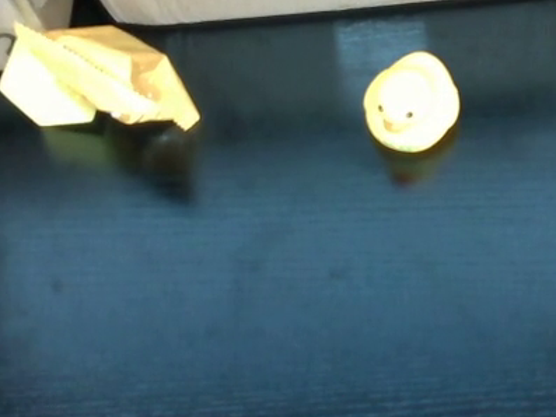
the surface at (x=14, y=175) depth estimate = 466 millimeters.
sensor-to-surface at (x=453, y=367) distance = 379 millimeters.
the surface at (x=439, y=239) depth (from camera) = 410 millimeters.
